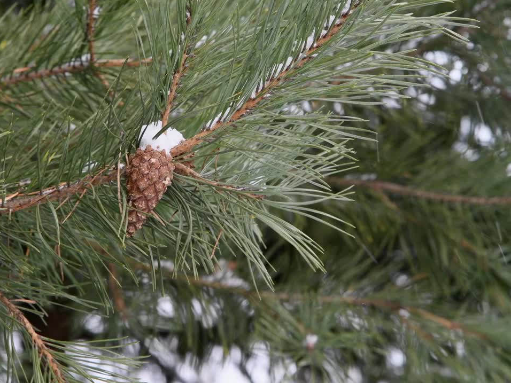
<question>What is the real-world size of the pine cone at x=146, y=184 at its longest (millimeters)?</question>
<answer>About 46 millimetres</answer>
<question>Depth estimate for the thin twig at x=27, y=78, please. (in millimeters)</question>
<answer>About 650 millimetres</answer>
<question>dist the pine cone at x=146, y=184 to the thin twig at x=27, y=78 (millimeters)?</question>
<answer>About 223 millimetres</answer>
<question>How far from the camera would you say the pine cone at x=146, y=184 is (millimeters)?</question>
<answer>About 462 millimetres</answer>
